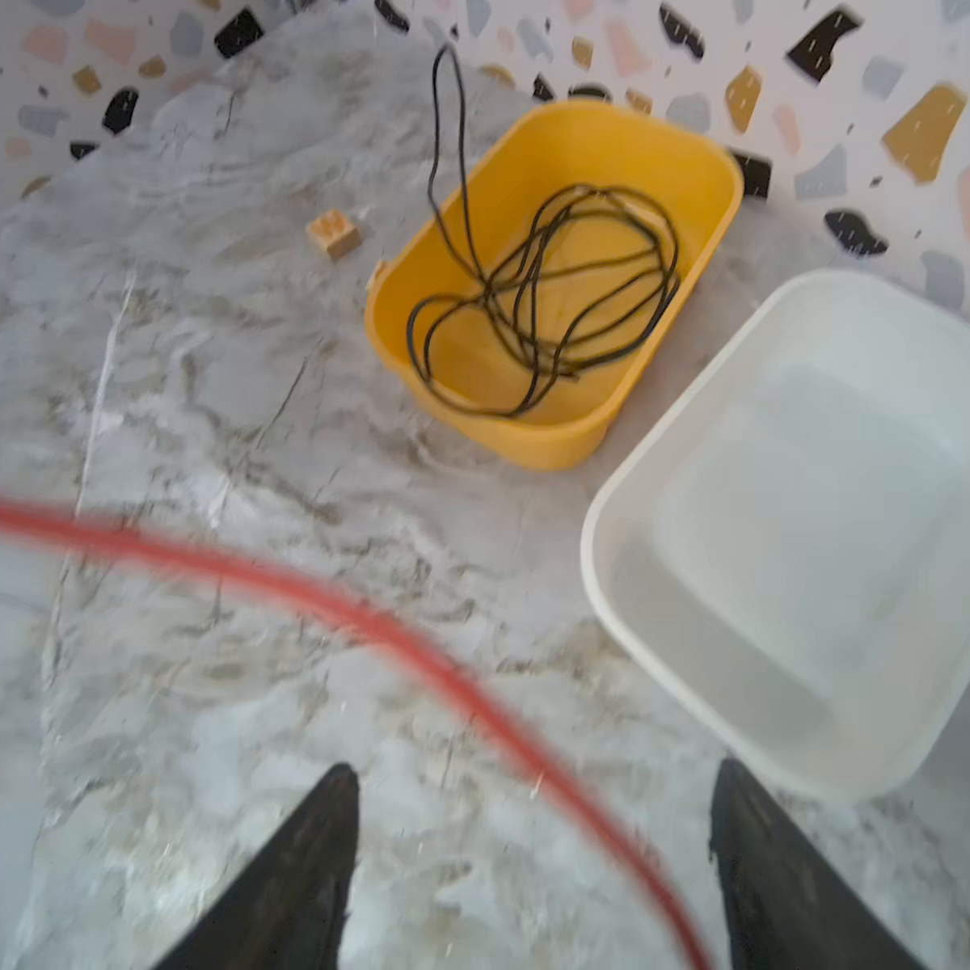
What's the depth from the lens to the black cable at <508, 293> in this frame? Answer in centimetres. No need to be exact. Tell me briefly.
Its depth is about 40 cm.
